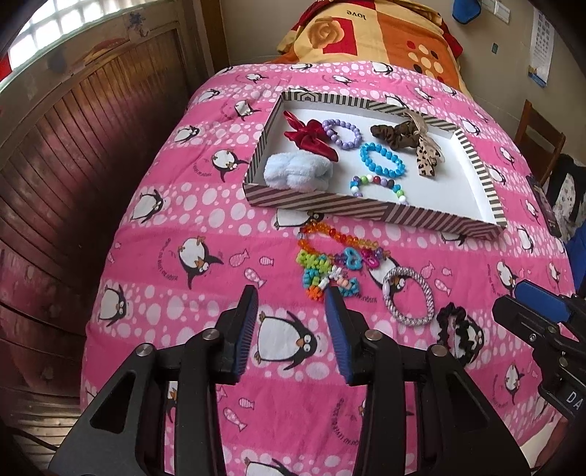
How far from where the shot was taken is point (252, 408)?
0.483 ft

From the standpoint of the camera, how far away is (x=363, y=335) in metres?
0.077

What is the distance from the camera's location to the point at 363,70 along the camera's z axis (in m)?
0.388

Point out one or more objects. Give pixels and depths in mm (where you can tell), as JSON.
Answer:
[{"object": "wooden panel wall", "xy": [73, 165]}, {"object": "white fluffy scrunchie", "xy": [297, 172], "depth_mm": 190}, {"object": "wooden chair", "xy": [541, 157]}, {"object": "brown scrunchie", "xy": [394, 134], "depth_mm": 276}, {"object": "striped tray", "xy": [319, 207], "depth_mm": 228}, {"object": "silver braided band", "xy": [408, 297]}]

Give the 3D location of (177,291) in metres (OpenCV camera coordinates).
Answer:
(-0.110, 0.050, 0.197)

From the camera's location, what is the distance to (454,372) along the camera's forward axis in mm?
50

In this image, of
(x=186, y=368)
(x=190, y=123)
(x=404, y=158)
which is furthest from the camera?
(x=190, y=123)

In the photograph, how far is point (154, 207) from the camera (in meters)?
0.245

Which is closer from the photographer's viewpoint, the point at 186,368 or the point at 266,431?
the point at 186,368

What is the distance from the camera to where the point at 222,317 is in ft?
0.299

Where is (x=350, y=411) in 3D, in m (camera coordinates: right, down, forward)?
(0.051, 0.143, 0.144)

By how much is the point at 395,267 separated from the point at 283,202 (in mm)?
130

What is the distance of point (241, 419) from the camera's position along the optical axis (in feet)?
0.465

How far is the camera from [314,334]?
18.0 centimetres

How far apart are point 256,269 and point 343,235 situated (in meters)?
0.091

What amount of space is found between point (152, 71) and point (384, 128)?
0.522 meters

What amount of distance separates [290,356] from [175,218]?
193 mm
